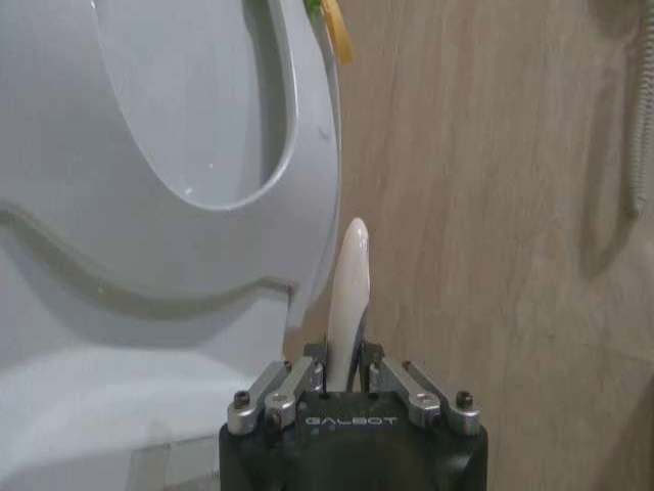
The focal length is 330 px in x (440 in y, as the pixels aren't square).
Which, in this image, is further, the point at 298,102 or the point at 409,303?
the point at 409,303

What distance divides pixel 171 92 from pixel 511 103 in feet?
1.90

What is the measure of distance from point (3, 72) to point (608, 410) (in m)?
0.70

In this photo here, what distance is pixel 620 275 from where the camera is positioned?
0.48 meters

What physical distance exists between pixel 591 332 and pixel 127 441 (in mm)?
604

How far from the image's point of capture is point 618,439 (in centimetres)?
45.6

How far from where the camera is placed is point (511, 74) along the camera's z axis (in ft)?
2.04

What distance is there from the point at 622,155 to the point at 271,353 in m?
0.57

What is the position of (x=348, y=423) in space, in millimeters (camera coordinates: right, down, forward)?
(7, 50, 123)

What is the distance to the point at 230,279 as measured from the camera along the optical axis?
0.34 meters

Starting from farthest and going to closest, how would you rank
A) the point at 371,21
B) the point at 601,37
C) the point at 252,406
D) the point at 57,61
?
the point at 371,21
the point at 601,37
the point at 57,61
the point at 252,406

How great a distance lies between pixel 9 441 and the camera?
209 millimetres

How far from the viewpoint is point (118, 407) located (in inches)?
10.53

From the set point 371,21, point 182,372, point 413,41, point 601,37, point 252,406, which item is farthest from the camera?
point 371,21

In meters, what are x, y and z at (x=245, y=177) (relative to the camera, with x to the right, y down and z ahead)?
(-0.105, -0.064, 0.412)

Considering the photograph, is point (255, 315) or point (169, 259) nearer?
point (169, 259)

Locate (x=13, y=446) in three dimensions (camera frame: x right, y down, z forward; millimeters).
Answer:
(-201, 96, 209)

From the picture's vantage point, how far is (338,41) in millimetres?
457

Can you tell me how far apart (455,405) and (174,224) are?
250mm

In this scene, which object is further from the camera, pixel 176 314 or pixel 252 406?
pixel 176 314

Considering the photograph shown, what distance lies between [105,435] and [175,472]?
0.204ft

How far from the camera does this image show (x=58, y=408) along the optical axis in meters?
0.24

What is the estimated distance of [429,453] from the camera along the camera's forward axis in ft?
0.36
